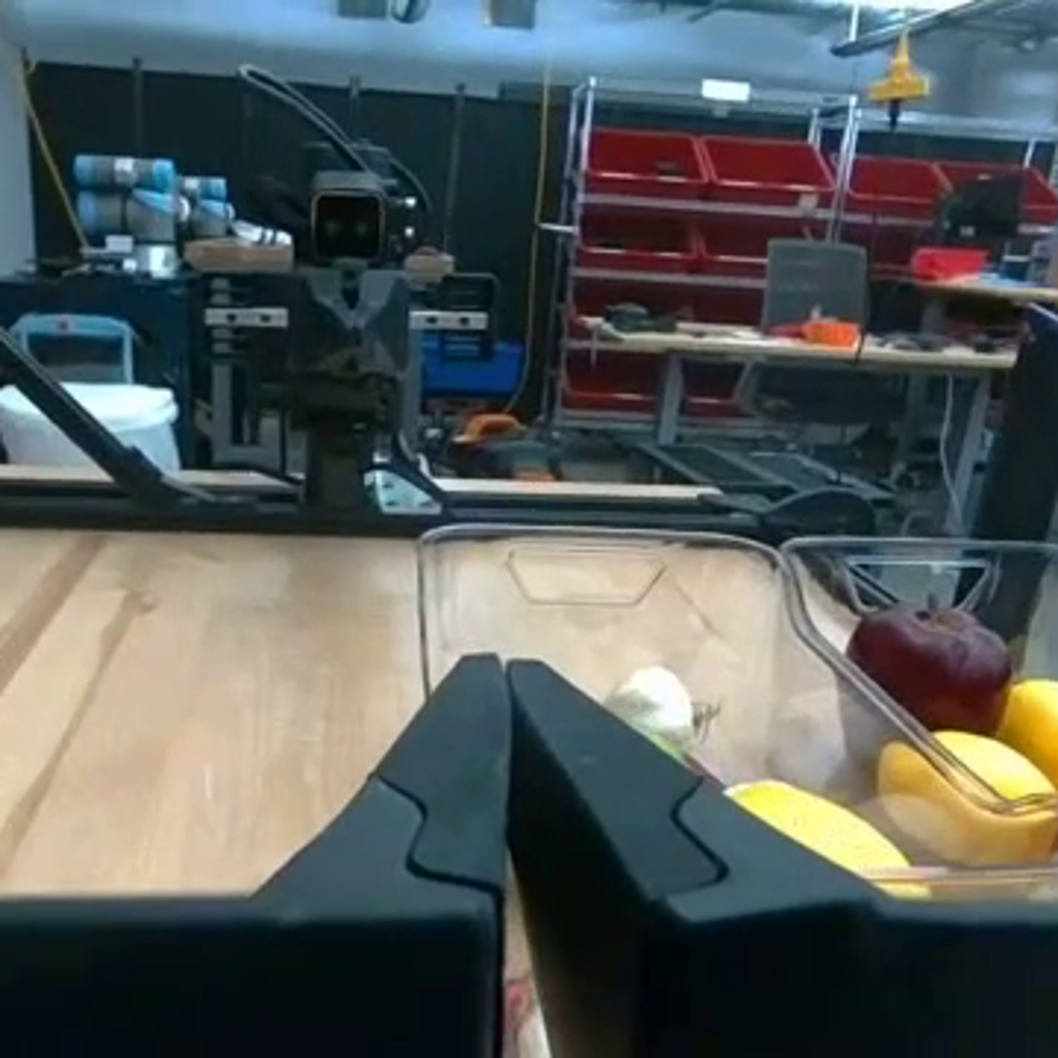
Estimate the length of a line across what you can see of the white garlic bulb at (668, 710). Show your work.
Real span: about 3.8 cm
Edge pixels: (626, 681), (696, 730)
Span in pixels = sqrt((696 - 626)^2 + (730 - 681)^2) = 85 px
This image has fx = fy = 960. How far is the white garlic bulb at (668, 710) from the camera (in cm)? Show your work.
Distance = focal length * real span / span in pixels = 960 * 3.8 / 85 = 42.9 cm
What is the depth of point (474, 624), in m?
0.613
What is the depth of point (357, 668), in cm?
54.3
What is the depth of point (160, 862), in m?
0.375
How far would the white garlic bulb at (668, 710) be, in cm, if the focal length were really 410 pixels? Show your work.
Distance = focal length * real span / span in pixels = 410 * 3.8 / 85 = 18.3 cm
